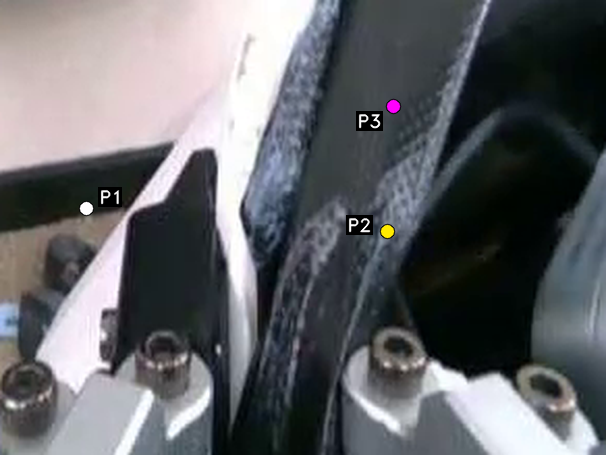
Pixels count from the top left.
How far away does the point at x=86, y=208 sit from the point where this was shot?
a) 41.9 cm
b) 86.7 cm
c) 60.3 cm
c
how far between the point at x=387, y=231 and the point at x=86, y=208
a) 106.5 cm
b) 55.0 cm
b
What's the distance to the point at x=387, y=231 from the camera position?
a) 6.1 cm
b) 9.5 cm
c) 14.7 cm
b
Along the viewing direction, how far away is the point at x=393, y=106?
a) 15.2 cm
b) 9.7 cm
b
